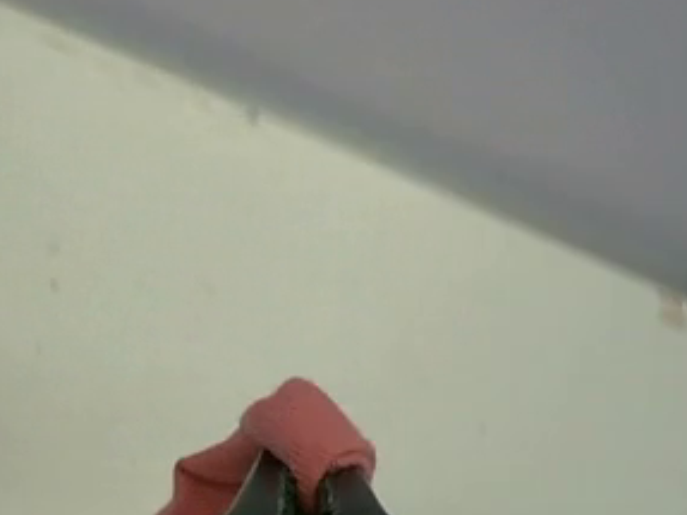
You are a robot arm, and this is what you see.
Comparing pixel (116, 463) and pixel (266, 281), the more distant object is pixel (266, 281).
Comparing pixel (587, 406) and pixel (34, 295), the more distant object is pixel (587, 406).
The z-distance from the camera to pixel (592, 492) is 70.9 centimeters.
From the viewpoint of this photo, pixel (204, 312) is 65.9 centimeters away.
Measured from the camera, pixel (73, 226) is 65.3 centimeters away.
